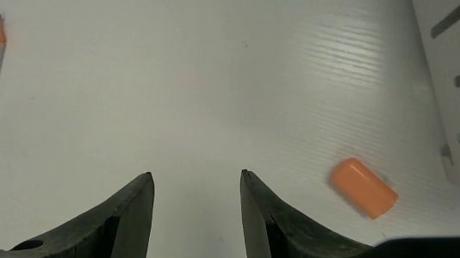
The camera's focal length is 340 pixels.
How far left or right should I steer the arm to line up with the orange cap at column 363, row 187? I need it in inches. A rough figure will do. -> About 4 in right.
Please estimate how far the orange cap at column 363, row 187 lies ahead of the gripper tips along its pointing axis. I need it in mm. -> About 36 mm along the axis.
